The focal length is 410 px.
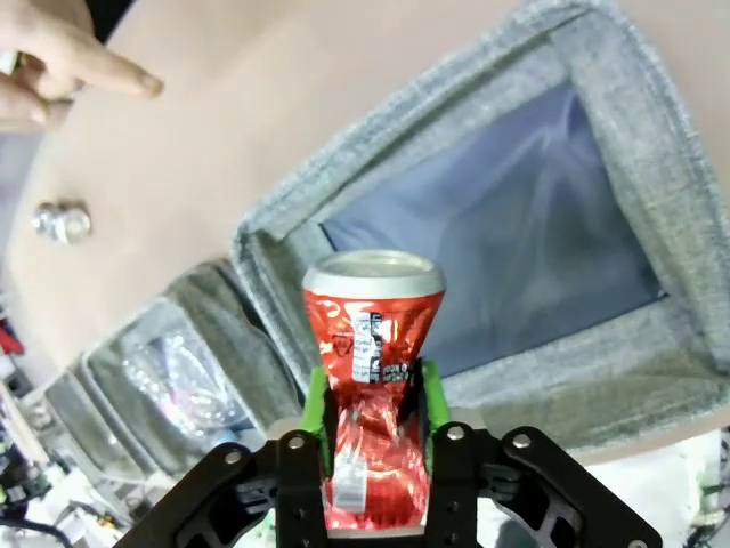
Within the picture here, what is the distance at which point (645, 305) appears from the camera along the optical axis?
0.237m

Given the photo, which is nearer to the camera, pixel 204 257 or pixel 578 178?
pixel 578 178

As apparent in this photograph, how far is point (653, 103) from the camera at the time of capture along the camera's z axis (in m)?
0.142

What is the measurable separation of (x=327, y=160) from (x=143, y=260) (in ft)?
1.092

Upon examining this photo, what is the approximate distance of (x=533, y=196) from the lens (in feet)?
0.802

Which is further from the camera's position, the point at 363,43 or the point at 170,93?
the point at 170,93

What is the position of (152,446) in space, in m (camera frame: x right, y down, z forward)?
(-0.293, 0.226, 0.499)

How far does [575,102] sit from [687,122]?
8.9 centimetres

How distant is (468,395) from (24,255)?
0.843 metres

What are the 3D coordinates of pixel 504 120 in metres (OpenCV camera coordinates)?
(0.087, -0.100, 0.231)

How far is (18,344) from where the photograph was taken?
370.9 cm

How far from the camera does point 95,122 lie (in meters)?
0.400

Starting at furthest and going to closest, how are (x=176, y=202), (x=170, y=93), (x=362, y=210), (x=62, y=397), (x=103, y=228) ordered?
1. (x=62, y=397)
2. (x=103, y=228)
3. (x=176, y=202)
4. (x=170, y=93)
5. (x=362, y=210)

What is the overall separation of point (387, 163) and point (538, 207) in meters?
0.103

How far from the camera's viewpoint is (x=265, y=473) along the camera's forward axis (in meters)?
0.099

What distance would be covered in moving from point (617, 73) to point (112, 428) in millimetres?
691

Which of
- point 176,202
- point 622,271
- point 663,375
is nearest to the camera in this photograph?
point 663,375

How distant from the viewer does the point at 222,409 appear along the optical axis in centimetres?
39.9

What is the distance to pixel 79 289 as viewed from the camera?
559mm

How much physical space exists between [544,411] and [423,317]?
188 mm

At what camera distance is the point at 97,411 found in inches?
20.14

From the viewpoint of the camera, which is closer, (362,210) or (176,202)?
(362,210)

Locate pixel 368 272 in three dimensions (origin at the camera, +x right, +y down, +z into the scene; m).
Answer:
(0.002, -0.004, 0.127)
